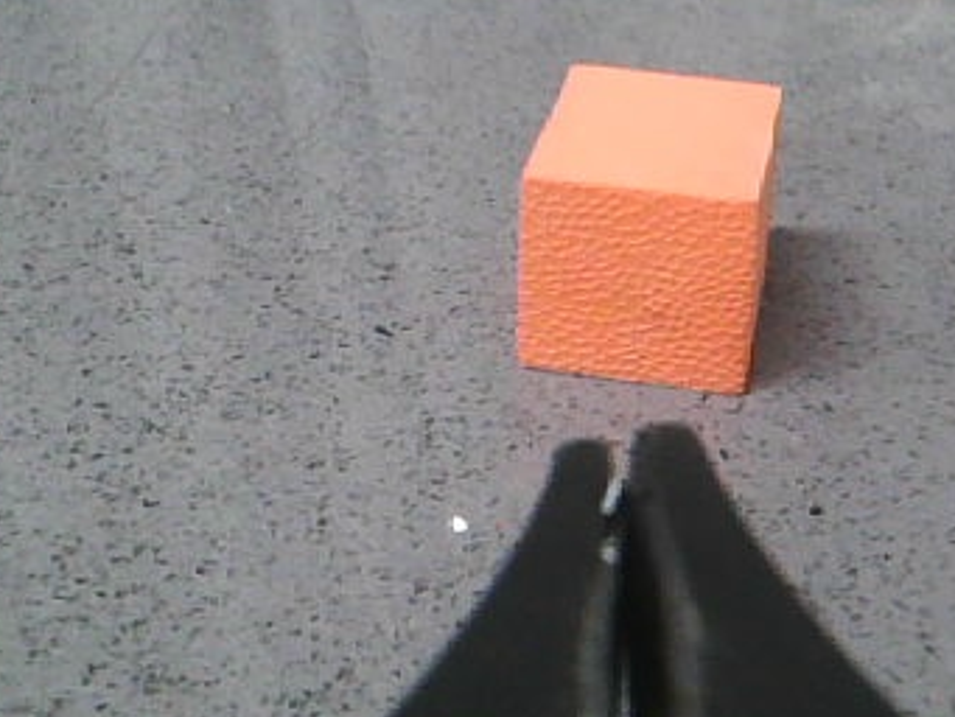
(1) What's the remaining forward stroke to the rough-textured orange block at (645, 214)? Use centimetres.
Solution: 21.0
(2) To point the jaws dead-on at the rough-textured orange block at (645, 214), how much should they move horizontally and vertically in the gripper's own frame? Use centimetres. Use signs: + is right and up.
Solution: (0.1, -5.8)
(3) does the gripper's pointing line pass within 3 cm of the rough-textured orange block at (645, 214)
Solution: nope
